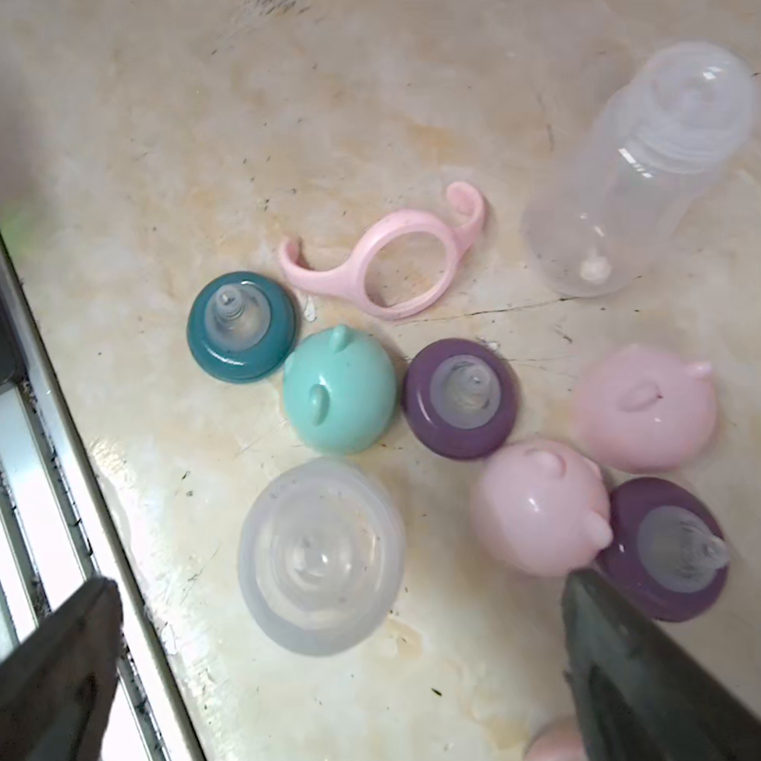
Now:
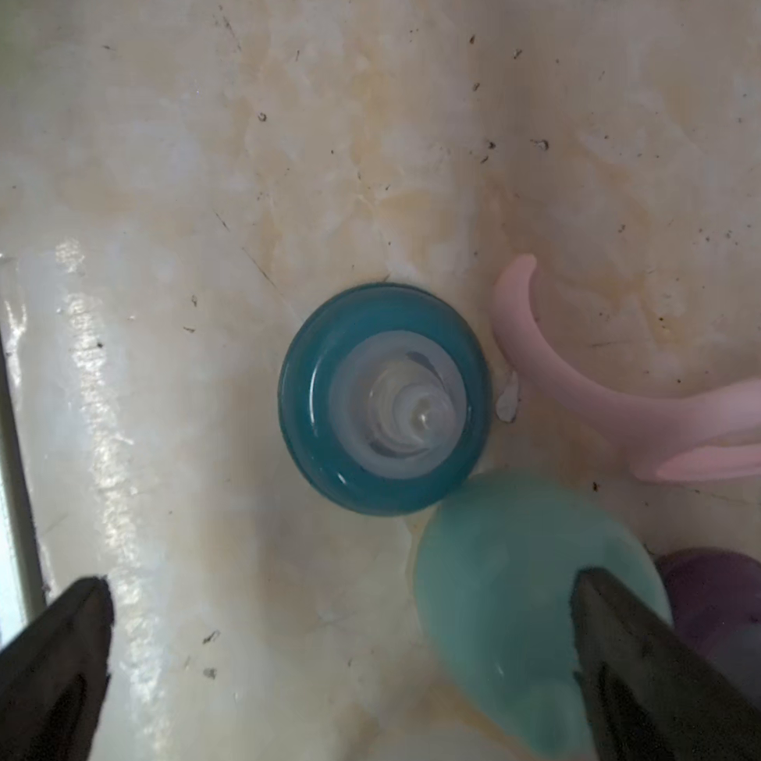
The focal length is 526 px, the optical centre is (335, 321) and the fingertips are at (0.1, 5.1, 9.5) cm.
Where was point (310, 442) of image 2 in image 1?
[208, 358]
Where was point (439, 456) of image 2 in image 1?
[262, 332]
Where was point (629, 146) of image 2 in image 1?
[336, 176]
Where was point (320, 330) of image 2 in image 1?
[196, 302]
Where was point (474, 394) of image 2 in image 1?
[276, 303]
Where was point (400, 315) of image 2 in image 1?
[229, 281]
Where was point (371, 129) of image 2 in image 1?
[207, 215]
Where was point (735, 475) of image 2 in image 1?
[431, 299]
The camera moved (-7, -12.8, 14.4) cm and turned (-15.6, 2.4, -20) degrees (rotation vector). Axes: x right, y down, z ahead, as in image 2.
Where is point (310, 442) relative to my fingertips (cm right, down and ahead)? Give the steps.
Same point in image 1: (208, 358)
Lens distortion: small
Corrected for the turn = (208, 358) rotated by (15.6, -2.4, 20) degrees = (201, 164)
Parallax in y = 164 - 442 = -278 px
Pixels from centre = 164 - 321 = -157 px
Depth = (focal length · move down - pixels from centre · move ahead) / parallax = (526 · (-12.8) - (-157) · 14.4) / (-278) = (-6732.8 - (-2260.8)) / (-278) = -4472 / (-278) = 16.1 cm
Right of the camera ≈ -0.8 cm
Down from the camera ≈ 3.5 cm
From the fingertips = (right, down, depth) - fingertips = (-0.8, 3.5, 16.1) - (0.1, 5.1, 9.5) = (-0.9, -1.6, 6.6) cm
Between the fingers? no
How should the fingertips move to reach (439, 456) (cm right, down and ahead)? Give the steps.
Same point in image 1: (262, 332)
Lens distortion: small
Corrected for the turn = (262, 332) rotated by (15.6, -2.4, 20) degrees = (263, 157)
Parallax in y = 157 - 456 = -299 px
Pixels from centre = 157 - 321 = -164 px
Depth = (focal length · move down - pixels from centre · move ahead) / parallax = (526 · (-12.8) - (-164) · 14.4) / (-299) = (-6732.8 - (-2361.6)) / (-299) = -4371.2 / (-299) = 14.6 cm
Right of the camera ≈ 2.9 cm
Down from the camera ≈ 3.5 cm
From the fingertips = (right, down, depth) - fingertips = (2.9, 3.5, 14.6) - (0.1, 5.1, 9.5) = (2.8, -1.6, 5.1) cm
Between the fingers? no
